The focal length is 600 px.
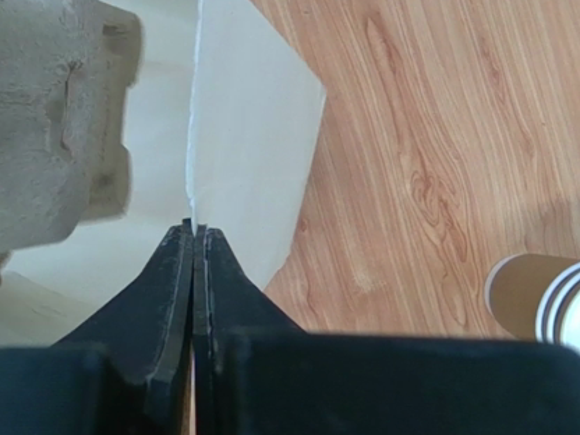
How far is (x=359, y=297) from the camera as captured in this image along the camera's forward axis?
1.636ft

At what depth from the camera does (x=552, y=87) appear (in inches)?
20.03

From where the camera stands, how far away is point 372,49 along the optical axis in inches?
18.67

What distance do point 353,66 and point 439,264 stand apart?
0.566ft

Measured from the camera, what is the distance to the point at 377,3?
0.470 metres

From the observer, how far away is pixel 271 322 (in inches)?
3.50

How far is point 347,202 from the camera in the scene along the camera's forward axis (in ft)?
1.596

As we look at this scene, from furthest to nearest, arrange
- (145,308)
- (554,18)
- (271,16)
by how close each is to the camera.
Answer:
(554,18), (271,16), (145,308)

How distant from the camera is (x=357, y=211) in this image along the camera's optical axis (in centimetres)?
48.9

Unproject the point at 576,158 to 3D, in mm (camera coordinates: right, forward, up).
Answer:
(227, 521, 50)

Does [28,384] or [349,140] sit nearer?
[28,384]

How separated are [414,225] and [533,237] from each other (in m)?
0.099

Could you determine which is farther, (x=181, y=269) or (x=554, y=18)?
(x=554, y=18)

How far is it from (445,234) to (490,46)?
153 mm

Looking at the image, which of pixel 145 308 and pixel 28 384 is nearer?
pixel 28 384

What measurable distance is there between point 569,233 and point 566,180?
43 mm

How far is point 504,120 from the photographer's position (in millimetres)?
504

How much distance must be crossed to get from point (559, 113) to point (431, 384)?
0.528 meters

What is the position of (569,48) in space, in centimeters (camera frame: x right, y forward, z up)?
(21.9, 50.7, 13.6)

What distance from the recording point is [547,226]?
52.4 cm

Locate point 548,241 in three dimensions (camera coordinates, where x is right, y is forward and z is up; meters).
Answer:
(0.205, 0.526, -0.018)

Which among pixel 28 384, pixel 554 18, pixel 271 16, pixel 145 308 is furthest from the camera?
pixel 554 18

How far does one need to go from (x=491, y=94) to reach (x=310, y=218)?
6.87 inches
